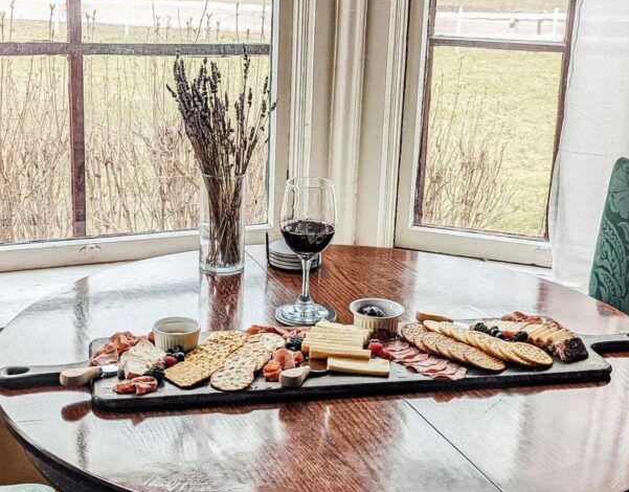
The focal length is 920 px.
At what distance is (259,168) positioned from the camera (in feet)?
9.42

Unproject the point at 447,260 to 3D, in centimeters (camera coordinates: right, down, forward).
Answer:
(32, 3, 221)

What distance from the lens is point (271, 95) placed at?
282 cm

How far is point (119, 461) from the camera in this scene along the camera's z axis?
125cm

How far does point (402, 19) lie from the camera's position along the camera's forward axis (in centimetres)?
275

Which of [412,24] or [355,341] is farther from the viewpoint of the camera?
[412,24]

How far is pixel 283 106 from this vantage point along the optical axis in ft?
9.33

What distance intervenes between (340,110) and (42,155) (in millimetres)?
888

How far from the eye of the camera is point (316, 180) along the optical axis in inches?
71.0

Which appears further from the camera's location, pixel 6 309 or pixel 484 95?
pixel 484 95

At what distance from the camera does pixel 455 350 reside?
159 centimetres

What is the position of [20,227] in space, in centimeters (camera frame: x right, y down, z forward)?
(-84, -5, 262)

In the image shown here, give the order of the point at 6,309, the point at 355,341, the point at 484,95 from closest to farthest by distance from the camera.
the point at 355,341 < the point at 6,309 < the point at 484,95

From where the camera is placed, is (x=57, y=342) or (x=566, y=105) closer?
(x=57, y=342)

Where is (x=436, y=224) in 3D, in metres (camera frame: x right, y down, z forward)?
(0.39, -0.07, 2.96)

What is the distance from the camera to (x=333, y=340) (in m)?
1.59

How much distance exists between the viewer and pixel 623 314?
1.90 metres

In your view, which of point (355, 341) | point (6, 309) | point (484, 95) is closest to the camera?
point (355, 341)

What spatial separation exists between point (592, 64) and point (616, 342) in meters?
1.14

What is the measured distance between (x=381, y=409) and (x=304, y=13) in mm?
1619

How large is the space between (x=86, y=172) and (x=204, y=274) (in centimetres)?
79

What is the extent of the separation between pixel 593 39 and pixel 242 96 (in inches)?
42.8

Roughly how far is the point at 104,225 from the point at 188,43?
590 millimetres
